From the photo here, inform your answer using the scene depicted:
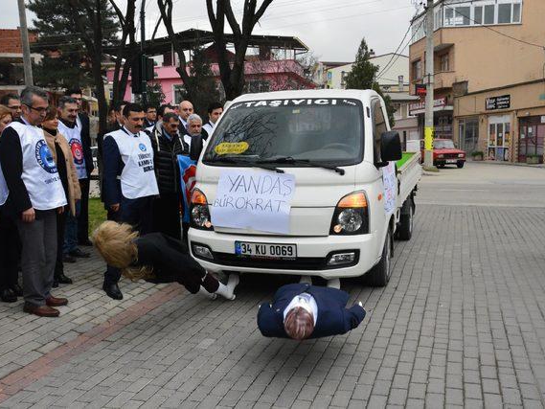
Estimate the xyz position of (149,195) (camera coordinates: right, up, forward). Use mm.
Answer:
(-1347, 95, 6016)

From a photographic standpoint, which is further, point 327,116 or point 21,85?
point 21,85

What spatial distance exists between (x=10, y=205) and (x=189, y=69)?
45.3 metres

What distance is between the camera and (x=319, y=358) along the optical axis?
4110mm

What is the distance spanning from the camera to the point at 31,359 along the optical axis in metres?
4.24

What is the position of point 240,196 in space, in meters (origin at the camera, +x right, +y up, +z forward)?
(-0.30, 0.07, 5.21)

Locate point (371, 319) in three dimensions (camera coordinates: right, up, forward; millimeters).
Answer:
(900, -1048, 4946)

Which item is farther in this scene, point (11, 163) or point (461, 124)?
point (461, 124)

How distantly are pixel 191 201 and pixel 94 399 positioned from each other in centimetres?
239

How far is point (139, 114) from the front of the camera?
19.4 ft

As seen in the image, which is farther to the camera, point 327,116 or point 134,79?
point 134,79

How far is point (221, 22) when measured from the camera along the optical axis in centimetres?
1132

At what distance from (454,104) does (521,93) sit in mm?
9545

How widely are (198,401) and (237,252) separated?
1.86 metres

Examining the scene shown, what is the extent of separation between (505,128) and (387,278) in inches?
1333

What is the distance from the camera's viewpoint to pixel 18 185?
473 cm

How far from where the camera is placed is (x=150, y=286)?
20.4 feet

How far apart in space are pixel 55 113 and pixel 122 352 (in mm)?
2669

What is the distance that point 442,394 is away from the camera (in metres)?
3.50

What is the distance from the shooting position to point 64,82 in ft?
153

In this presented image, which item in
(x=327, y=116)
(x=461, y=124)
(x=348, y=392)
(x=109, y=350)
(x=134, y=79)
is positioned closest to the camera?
(x=348, y=392)

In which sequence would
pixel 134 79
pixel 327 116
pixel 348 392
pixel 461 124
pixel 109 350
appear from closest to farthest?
pixel 348 392, pixel 109 350, pixel 327 116, pixel 134 79, pixel 461 124

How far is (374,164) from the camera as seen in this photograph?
5.41 m
